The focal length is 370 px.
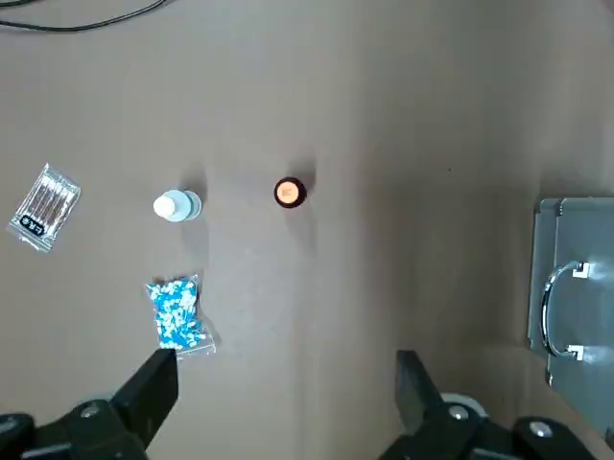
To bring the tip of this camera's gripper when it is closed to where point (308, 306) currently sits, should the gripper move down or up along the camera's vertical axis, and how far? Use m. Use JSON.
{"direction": "down", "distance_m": 0.067}

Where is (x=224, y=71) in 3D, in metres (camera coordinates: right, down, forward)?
(-0.132, -0.259, 0.585)

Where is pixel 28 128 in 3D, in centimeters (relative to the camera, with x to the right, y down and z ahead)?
(-45.7, -17.4, 60.1)

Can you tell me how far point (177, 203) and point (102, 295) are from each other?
241 mm

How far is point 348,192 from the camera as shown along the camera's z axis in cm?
59.8

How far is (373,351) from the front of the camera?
622 mm

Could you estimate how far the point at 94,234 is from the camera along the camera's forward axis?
61.6cm

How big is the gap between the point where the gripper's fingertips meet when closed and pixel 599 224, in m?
0.441

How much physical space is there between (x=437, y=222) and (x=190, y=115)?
43.3cm

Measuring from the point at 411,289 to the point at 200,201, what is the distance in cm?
37.3

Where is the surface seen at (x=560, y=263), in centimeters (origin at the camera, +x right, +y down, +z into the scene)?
(34.2, 3.8, 50.0)

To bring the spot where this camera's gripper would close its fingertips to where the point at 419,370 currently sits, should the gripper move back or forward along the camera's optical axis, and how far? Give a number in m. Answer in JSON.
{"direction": "back", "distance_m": 0.035}

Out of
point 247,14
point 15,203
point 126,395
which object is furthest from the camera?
point 15,203

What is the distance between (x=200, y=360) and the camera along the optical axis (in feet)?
2.072

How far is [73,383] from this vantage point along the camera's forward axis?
641 millimetres

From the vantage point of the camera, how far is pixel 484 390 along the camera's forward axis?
24.53 inches

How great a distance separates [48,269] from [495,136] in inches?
30.18

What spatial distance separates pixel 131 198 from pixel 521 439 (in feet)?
2.070

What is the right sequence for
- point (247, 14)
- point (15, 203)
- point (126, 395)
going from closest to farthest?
point (126, 395) < point (247, 14) < point (15, 203)

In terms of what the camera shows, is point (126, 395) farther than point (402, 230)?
No

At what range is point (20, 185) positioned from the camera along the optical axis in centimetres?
61.1

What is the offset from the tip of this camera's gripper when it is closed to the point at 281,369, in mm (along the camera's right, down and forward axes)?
(-38, 177, 473)

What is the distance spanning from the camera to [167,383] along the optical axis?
0.133m

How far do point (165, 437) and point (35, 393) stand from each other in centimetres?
24.0

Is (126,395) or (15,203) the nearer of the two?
(126,395)

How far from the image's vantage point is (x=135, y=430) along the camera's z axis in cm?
10.9
